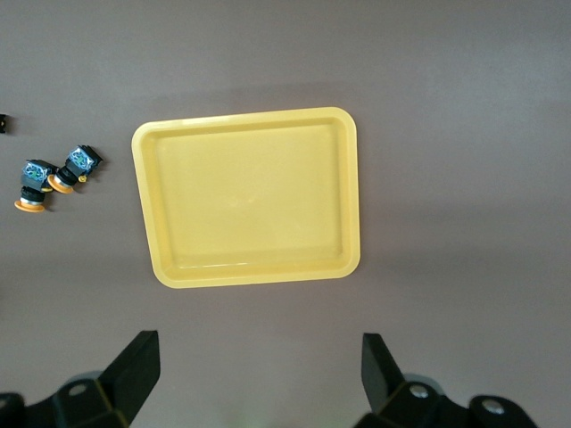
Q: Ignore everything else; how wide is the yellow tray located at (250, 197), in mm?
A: 334 millimetres or so.
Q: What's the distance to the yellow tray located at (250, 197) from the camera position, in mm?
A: The yellow tray located at (250, 197) sits about 554 millimetres away.
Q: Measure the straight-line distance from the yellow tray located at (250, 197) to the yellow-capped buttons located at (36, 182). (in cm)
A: About 33.0 centimetres, straight-line.
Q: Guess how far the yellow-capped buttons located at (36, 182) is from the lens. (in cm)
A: Looks like 52.7 centimetres.
